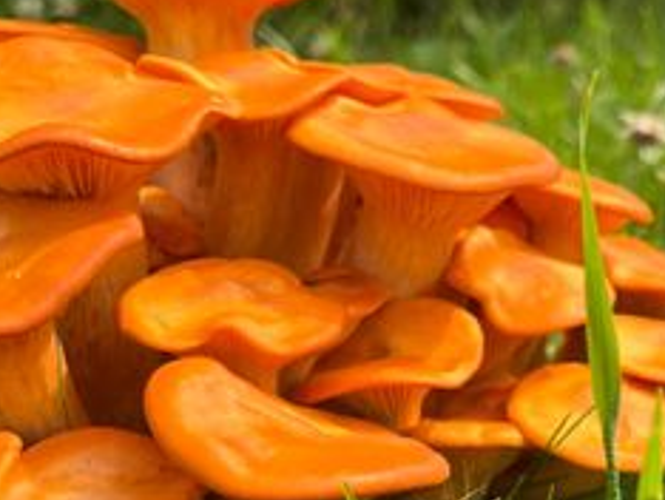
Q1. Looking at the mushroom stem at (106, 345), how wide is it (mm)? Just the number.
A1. 26

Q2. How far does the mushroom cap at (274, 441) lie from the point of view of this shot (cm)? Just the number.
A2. 64.7

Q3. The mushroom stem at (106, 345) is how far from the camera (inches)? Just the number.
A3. 28.4

